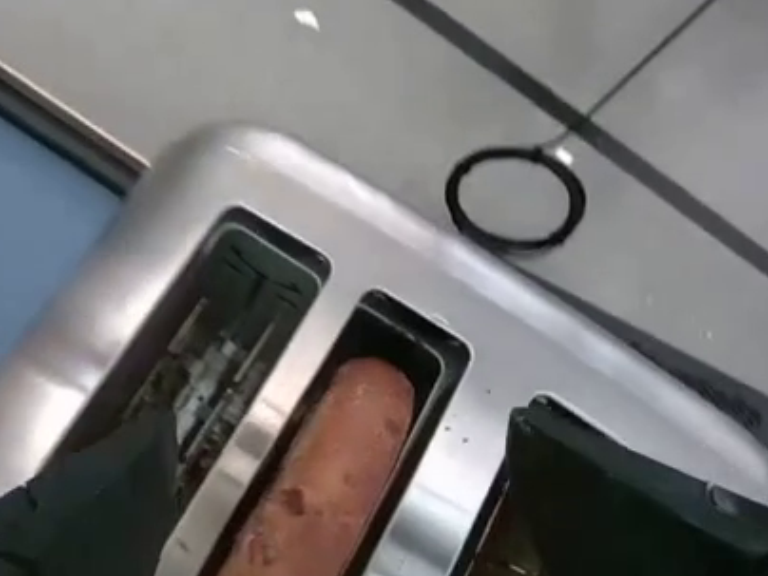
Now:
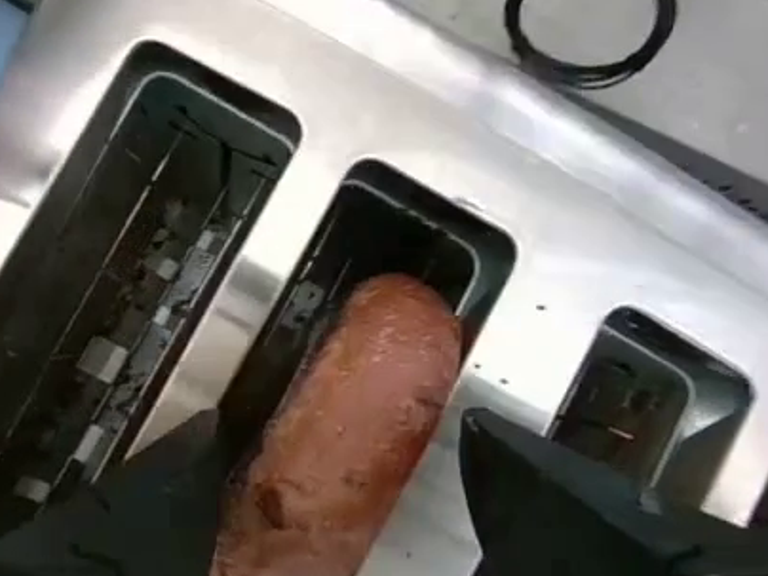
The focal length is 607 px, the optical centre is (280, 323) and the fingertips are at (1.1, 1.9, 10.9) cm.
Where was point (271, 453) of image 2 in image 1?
[291, 469]
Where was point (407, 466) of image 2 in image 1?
[386, 474]
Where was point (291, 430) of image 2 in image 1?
[304, 452]
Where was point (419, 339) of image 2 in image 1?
[384, 390]
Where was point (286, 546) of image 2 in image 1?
[307, 527]
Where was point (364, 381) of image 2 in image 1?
[350, 417]
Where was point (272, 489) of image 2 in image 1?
[295, 490]
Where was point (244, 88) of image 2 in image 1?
[294, 240]
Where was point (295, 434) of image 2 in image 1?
[307, 454]
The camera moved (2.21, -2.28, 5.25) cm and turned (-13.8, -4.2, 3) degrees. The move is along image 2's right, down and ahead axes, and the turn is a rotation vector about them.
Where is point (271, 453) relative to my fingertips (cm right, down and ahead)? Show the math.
Match in image 1: (291, 469)
Lens distortion: small
With the camera's turn undone = (291, 469) rotated by (13.8, 4.2, -3) degrees = (339, 318)
Parallax in y = 318 - 453 = -135 px
Pixels from centre = 318 - 323 = -5 px
Depth = (focal length · move down - pixels from centre · move ahead) / parallax = (607 · (-2.28) - (-5) · 5.25) / (-135) = (-1383.96 - (-26.25)) / (-135) = -1357.71 / (-135) = 10.1 cm
Right of the camera = (x - centre x) · depth / focal length = (271 - 280) · 10.1 / 607 = -0.1 cm
Down from the camera = (y - centre y) · depth / focal length = (453 - 323) · 10.1 / 607 = 2.2 cm
From the fingertips = (right, down, depth) - fingertips = (-0.1, 2.2, 10.1) - (1.1, 1.9, 10.9) = (-1.2, 0.3, -0.8) cm
Is that point where the fingertips would close? yes
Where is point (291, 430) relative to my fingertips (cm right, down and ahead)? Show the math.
Match in image 1: (304, 452)
Lens distortion: small
With the camera's turn undone = (304, 452) rotated by (13.8, 4.2, -3) degrees = (351, 302)
Parallax in y = 302 - 430 = -128 px
Pixels from centre = 302 - 323 = -21 px
Depth = (focal length · move down - pixels from centre · move ahead) / parallax = (607 · (-2.28) - (-21) · 5.25) / (-128) = (-1383.96 - (-110.25)) / (-128) = -1273.71 / (-128) = 10.0 cm
Right of the camera = (x - centre x) · depth / focal length = (291 - 280) · 10.0 / 607 = 0.2 cm
Down from the camera = (y - centre y) · depth / focal length = (430 - 323) · 10.0 / 607 = 1.8 cm
From the fingertips = (right, down, depth) - fingertips = (0.2, 1.8, 10.0) - (1.1, 1.9, 10.9) = (-0.9, -0.1, -0.9) cm
Is that point where the fingertips would close? yes
